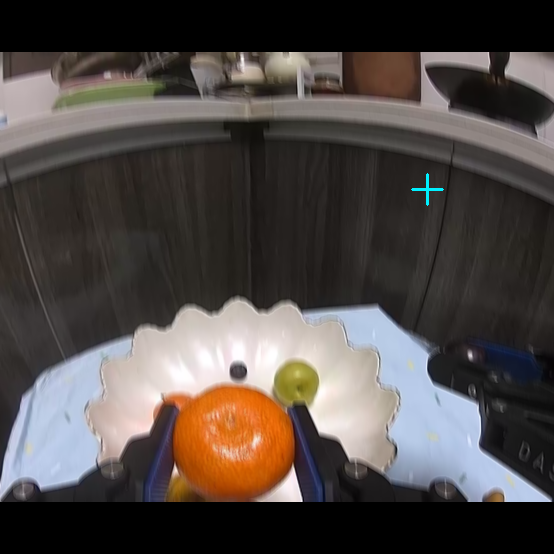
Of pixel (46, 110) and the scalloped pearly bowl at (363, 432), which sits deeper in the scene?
pixel (46, 110)
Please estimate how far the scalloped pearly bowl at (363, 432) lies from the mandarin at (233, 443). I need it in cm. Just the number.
21.7
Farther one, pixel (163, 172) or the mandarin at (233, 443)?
pixel (163, 172)
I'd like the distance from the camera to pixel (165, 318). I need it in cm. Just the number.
55.0
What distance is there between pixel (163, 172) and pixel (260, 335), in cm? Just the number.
30.6
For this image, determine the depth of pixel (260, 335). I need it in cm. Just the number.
37.3
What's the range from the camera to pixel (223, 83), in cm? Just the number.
95.5
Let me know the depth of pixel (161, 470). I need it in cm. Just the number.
7.0
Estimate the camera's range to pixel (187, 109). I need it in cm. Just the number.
43.4
